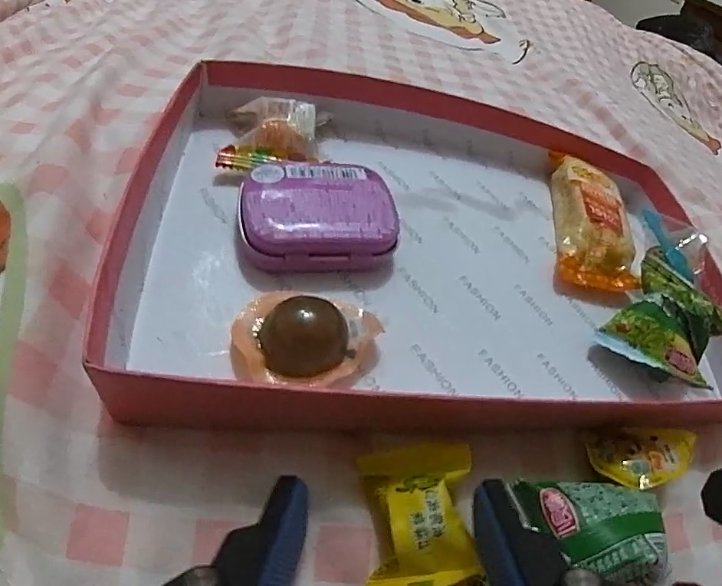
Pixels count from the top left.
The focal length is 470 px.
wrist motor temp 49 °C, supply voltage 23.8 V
### Which of these is closer to the viewer: the point at column 184, row 585 or the orange packet @ column 589, row 218?
the point at column 184, row 585

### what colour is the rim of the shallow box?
The box's rim is a pinkish red.

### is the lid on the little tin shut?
Yes, the tin's lid is shut.

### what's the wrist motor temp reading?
The wrist motor is at 49 °C.

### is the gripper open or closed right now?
The gripper is open.

### How far is the purple tin @ column 318, row 218 from me, looking through this camera?
16.4 centimeters

